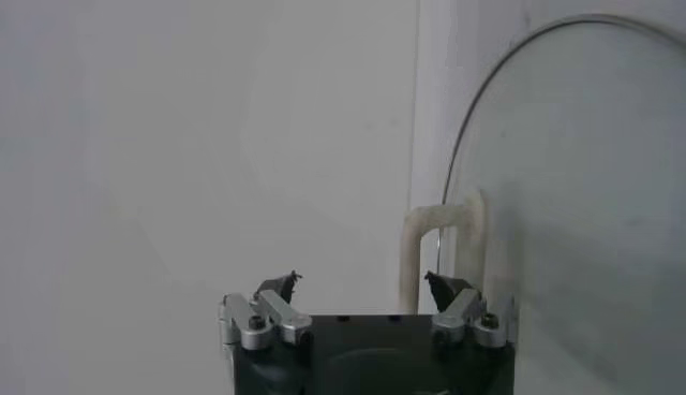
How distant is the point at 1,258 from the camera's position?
1.508 feet

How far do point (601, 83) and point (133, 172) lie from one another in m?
0.510

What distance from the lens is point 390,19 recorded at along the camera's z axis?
0.501 metres

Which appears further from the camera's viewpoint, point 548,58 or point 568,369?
point 548,58

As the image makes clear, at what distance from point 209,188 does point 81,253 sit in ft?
0.625

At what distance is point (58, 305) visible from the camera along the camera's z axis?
18.59 inches

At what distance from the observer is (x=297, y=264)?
50.5 cm

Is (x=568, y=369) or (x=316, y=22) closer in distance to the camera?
(x=568, y=369)

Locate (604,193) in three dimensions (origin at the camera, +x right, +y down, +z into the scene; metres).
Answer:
(0.114, -0.002, 0.153)

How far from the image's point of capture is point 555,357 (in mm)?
182

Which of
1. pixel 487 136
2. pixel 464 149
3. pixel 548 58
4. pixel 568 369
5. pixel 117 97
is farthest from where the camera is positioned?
pixel 117 97

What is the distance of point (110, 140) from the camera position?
1.530 feet

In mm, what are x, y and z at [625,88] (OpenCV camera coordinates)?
(116, -45, 144)

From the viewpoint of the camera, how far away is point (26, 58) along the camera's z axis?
44.9cm

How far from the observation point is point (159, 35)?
1.530 feet

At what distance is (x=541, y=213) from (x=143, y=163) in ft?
1.560

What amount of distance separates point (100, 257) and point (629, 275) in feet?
1.836

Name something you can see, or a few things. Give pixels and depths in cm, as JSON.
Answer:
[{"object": "handle", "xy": [442, 247], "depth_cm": 36.0}]
